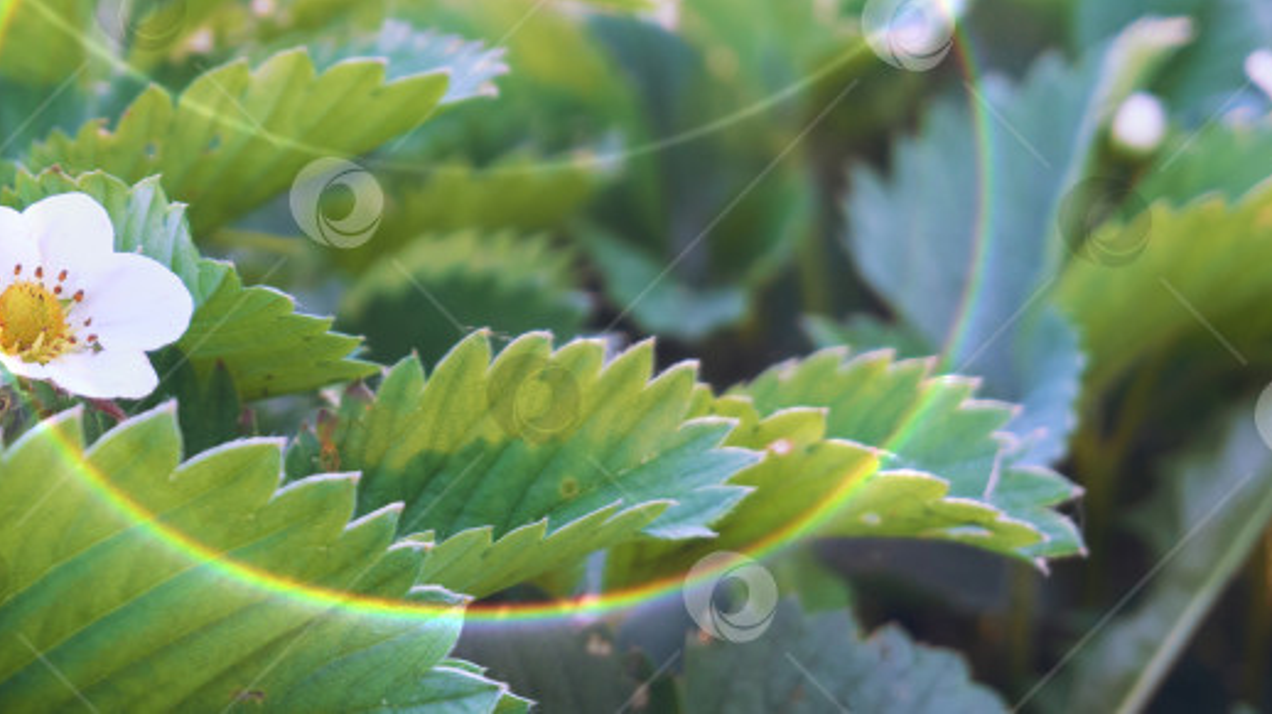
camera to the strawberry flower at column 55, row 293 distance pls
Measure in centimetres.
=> 21.7
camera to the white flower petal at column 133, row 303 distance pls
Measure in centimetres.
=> 21.7
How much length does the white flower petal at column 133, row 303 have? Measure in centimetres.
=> 1.2
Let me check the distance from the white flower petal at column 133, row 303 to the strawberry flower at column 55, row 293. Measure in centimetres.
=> 0.7
